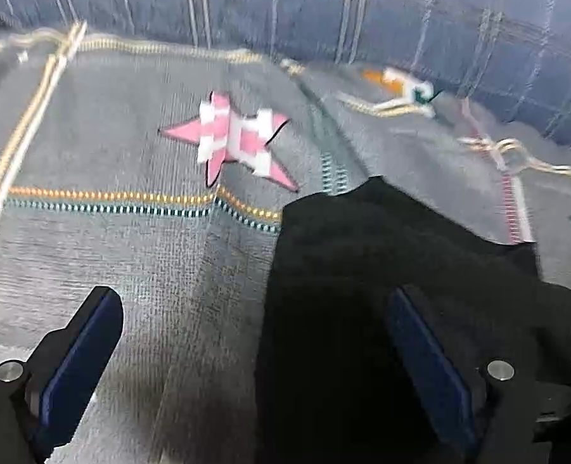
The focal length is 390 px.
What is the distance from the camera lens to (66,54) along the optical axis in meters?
0.288

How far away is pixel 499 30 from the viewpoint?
1.100 feet

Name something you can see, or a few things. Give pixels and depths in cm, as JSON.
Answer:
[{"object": "pink star", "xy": [236, 144], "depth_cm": 25.3}, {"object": "black pants", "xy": [372, 339], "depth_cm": 14.8}]

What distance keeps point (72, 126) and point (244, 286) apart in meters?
0.169

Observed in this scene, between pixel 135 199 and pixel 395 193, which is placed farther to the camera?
pixel 395 193

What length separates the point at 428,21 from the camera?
0.337 m

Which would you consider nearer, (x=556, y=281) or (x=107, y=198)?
(x=107, y=198)

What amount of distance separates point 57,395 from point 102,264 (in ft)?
0.443

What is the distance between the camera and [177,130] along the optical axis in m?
0.255

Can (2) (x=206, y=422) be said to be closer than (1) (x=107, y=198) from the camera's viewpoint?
Yes

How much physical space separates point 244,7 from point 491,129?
0.282 m

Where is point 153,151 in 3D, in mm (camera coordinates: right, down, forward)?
(-86, -52, 241)

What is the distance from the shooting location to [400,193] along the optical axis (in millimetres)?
242

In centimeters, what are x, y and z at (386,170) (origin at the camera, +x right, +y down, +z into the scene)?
(7.3, -4.2, 27.0)

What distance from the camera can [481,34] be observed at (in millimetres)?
341

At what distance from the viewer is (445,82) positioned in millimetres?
387

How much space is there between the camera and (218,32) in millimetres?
351

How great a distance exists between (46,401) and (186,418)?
10.6 cm
